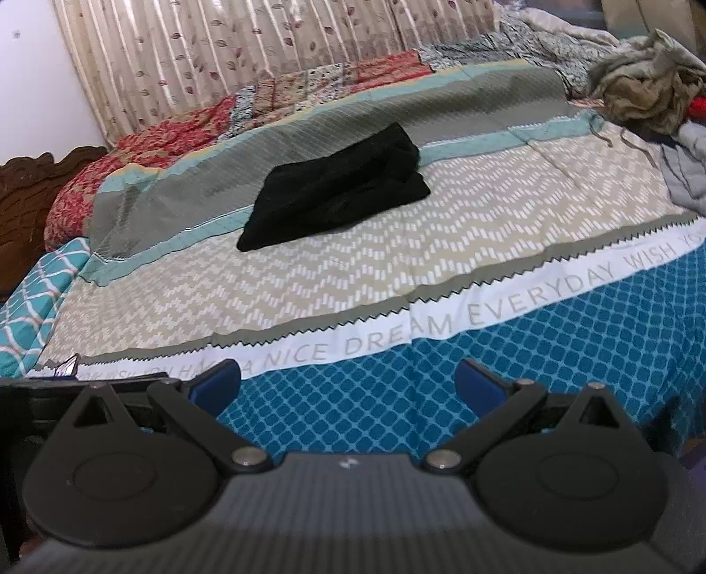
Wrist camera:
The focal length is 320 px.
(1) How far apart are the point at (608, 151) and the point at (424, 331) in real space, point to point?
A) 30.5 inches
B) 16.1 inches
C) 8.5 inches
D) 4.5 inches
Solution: B
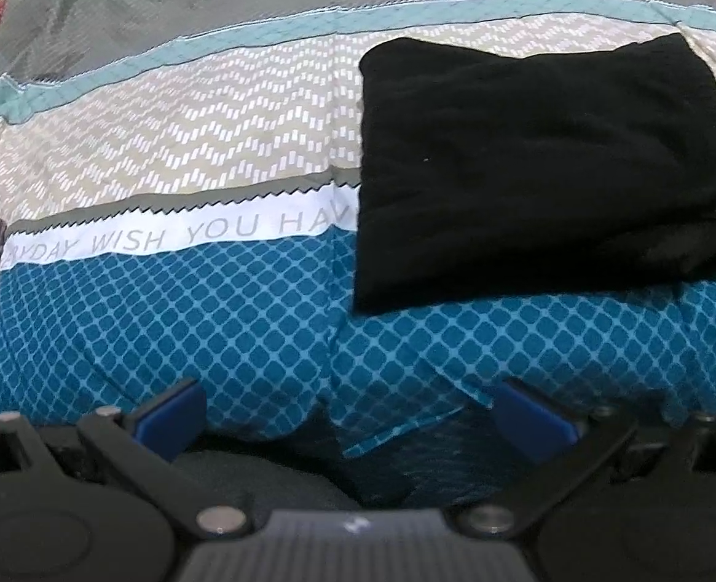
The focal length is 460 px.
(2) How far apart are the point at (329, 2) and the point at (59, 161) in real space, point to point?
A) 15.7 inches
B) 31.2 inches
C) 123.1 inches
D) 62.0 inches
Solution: A
